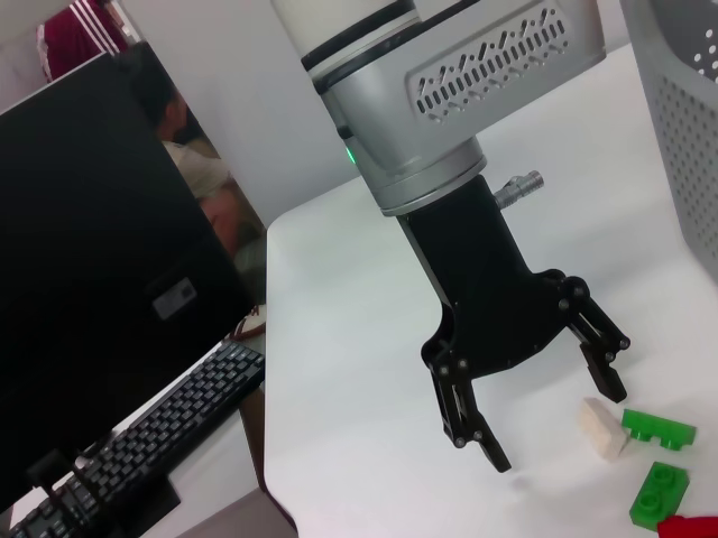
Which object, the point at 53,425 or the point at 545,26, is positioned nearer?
the point at 545,26

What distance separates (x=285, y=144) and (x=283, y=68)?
0.277ft

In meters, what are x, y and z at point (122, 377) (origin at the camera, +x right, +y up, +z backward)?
(-0.272, -0.117, -0.768)

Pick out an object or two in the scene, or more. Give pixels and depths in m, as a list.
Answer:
- cream block [605, 428]: 0.364 m
- monitor [102, 258]: 0.705 m

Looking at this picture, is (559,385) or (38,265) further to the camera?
(38,265)

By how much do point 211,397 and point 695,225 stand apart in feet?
2.079

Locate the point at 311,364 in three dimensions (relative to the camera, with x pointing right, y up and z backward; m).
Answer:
(-0.042, -0.071, -0.524)

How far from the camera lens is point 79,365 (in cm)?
73.0

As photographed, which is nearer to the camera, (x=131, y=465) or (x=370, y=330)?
(x=370, y=330)

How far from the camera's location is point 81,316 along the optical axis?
2.335ft

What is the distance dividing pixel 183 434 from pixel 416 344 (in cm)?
45.0

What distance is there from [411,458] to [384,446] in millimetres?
23

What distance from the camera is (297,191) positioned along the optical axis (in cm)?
79.8

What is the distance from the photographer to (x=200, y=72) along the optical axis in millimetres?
722

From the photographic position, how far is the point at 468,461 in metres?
0.390

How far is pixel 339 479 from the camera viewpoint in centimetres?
42.4

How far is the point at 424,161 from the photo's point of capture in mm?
279

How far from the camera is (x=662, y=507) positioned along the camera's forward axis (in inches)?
12.27
